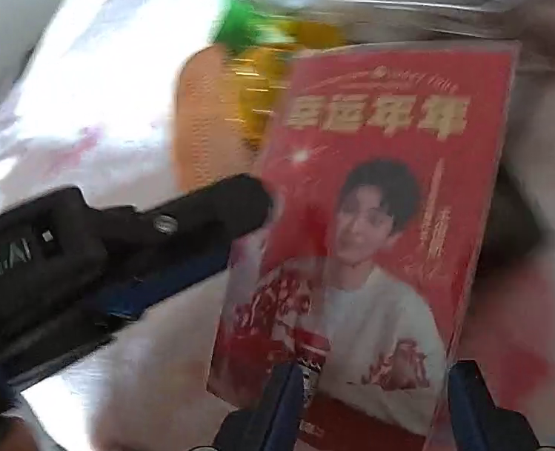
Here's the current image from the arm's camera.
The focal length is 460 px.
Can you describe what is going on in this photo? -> A black gripper reaches over a pale surface with pinkish-red patches. In front of it is a shiny red card printed with gold Chinese characters and a picture of a dark-haired person in a white top. Behind the card are blurry objects, including something yellow with a green top and something orange.
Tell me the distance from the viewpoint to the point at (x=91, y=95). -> approximately 35.2 centimeters
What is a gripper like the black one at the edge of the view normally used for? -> It is used for grasping and moving objects.
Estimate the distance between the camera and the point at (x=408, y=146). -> approximately 12.4 centimeters
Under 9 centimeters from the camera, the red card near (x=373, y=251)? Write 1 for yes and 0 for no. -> 0
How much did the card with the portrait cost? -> The photo can't tell us that.
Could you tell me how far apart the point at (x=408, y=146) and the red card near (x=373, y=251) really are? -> approximately 3.1 centimeters
